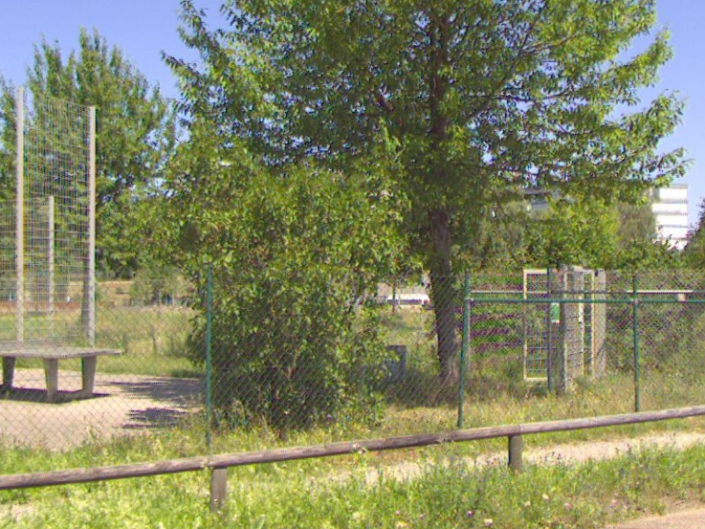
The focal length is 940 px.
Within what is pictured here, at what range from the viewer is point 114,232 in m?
26.4

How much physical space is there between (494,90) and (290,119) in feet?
10.7

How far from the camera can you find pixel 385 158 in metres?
12.7

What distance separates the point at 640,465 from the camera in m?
7.51

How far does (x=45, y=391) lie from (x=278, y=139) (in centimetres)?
520

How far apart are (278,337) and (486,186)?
5.73 m

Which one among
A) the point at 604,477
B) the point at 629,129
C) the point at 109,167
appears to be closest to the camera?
the point at 604,477

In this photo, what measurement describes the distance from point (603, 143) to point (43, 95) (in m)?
18.4

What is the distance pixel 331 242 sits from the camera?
9.28 meters

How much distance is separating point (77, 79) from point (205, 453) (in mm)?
22937

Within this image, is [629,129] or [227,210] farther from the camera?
[629,129]

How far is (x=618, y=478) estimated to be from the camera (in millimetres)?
7275

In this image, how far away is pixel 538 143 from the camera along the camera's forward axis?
1435 centimetres

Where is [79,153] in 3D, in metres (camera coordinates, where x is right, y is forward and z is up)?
(-7.83, 26.55, 3.05)

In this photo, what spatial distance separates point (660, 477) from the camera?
7.53 m

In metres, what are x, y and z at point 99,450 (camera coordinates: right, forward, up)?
(-2.30, 8.36, -1.61)

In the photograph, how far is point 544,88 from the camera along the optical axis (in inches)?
531

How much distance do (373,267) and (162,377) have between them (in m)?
7.03

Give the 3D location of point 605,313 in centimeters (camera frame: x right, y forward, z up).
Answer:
(500, 1912, -95)

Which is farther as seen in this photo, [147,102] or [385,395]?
[147,102]

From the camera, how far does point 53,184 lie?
27337mm

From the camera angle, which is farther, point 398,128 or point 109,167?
point 109,167

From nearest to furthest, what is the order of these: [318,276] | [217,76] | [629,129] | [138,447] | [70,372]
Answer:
[138,447] → [318,276] → [217,76] → [629,129] → [70,372]
